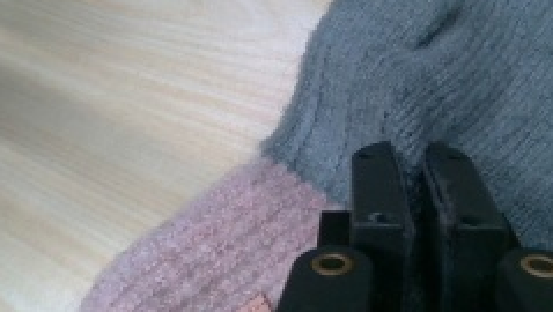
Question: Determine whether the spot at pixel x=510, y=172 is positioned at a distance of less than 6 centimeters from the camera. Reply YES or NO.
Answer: NO

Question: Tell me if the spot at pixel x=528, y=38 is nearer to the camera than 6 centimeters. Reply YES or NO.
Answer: NO

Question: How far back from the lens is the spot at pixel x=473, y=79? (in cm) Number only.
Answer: 10.5

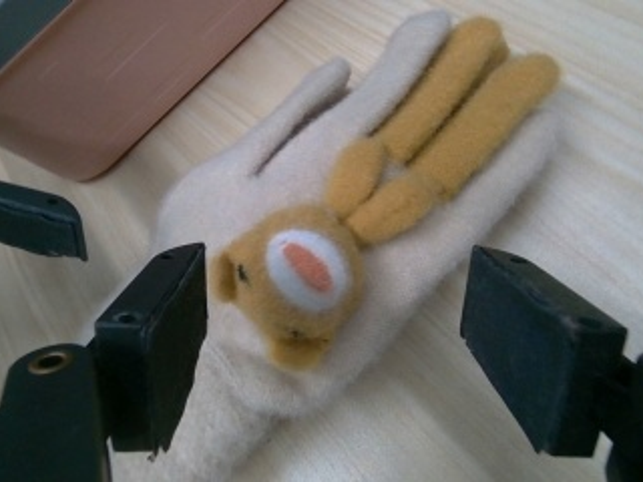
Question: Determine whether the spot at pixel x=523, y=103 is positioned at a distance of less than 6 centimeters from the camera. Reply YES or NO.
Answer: NO

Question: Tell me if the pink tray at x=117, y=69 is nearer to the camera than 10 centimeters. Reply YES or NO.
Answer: NO

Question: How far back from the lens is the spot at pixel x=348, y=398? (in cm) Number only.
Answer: 15.1

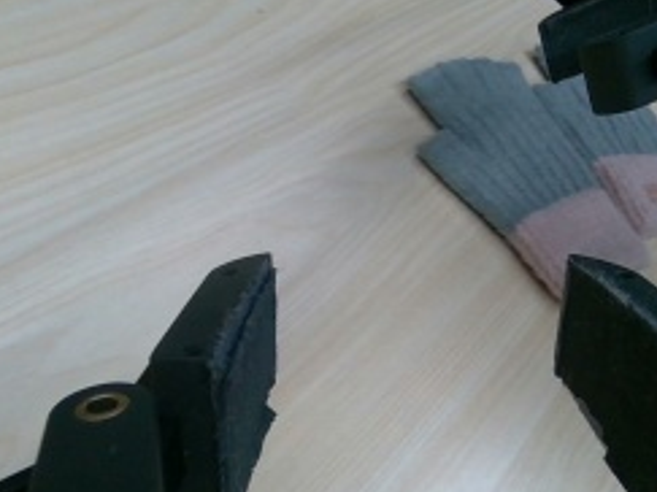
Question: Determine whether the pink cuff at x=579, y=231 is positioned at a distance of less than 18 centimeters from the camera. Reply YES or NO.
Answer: NO

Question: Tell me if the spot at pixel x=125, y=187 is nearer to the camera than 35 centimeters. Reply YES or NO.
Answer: YES

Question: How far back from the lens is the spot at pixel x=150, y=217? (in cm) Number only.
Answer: 23.8

